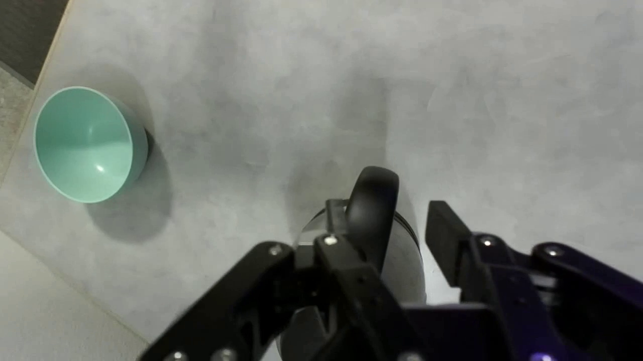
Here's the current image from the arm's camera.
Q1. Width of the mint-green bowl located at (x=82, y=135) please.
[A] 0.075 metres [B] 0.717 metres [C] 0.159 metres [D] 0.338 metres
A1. C

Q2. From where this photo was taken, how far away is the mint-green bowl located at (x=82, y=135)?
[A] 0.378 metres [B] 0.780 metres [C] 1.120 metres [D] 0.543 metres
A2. D

